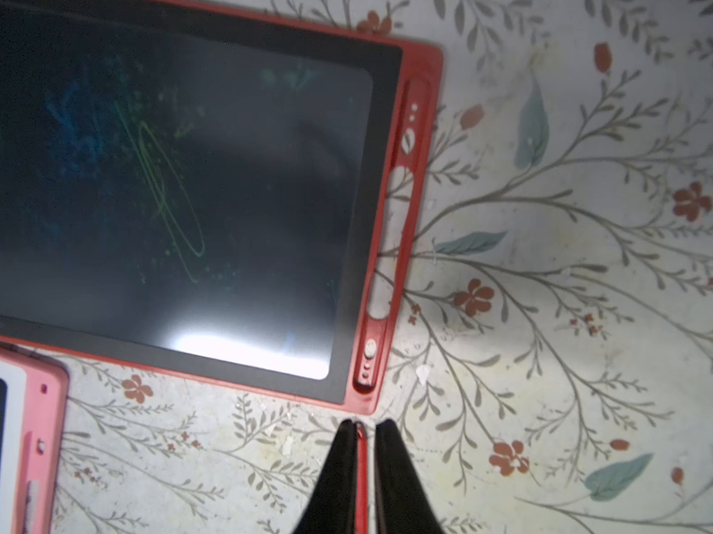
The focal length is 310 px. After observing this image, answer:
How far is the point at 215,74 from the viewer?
12.0cm

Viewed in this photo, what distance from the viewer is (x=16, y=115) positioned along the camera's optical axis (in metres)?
0.130

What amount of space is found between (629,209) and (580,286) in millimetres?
34

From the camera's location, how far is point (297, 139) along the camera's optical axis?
0.122 meters

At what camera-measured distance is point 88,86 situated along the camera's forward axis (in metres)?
0.126

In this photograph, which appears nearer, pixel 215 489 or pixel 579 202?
pixel 579 202

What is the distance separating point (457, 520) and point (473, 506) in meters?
0.011

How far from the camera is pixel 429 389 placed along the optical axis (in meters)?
0.139

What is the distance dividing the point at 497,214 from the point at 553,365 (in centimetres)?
6.8

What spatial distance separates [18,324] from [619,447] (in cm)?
28.0

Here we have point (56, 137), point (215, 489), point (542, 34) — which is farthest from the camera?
point (215, 489)

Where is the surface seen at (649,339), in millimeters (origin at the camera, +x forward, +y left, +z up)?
(126, -126, -29)

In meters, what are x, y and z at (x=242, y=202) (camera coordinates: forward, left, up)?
(0.128, 0.047, 0.025)

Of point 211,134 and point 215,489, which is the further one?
point 215,489

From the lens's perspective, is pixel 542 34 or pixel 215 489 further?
pixel 215 489

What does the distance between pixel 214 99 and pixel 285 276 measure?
0.230ft

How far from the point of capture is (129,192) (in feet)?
0.433

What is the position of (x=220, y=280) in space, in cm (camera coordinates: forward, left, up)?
(13.6, 5.8, -0.5)

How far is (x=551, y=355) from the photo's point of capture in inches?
5.15

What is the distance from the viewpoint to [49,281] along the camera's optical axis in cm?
14.3

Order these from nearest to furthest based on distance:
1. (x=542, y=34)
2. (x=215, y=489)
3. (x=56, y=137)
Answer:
(x=542, y=34) → (x=56, y=137) → (x=215, y=489)

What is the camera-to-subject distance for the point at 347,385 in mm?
138

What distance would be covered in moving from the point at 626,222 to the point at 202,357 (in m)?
0.188
